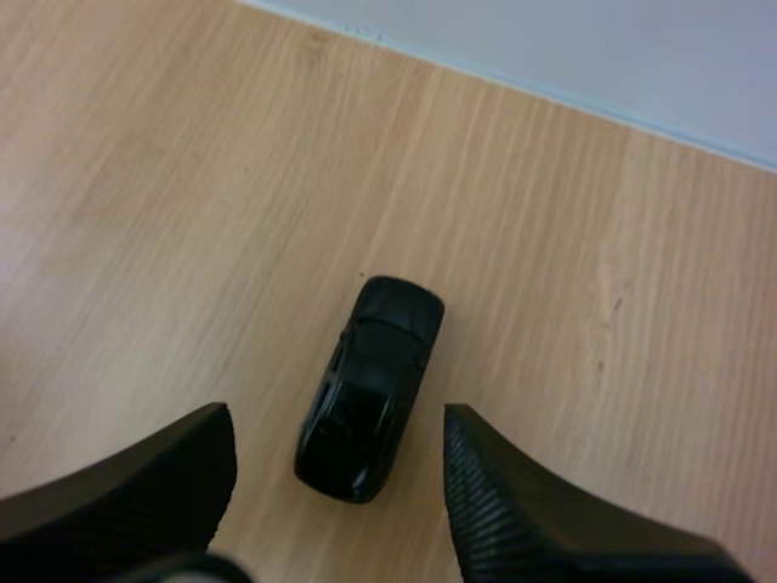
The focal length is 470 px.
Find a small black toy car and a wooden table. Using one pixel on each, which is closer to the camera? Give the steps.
Small black toy car: at (370, 389), depth ≈ 13.3 cm
Wooden table: at (146, 182), depth ≈ 17.2 cm
Compare the depths: 13.3 < 17.2
Closer to the camera: small black toy car
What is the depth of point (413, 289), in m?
0.147
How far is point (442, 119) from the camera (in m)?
0.180
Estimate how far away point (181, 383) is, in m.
0.153
